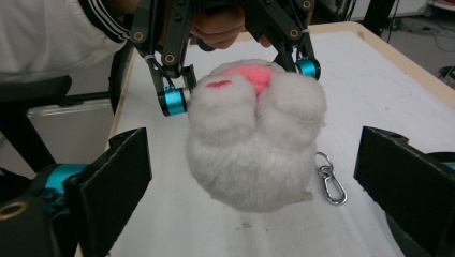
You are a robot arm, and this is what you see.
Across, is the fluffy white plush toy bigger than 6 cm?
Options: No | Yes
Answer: No
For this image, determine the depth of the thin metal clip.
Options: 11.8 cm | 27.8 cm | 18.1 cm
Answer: 27.8 cm
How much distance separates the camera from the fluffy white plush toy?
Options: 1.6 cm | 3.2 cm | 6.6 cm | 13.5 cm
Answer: 6.6 cm
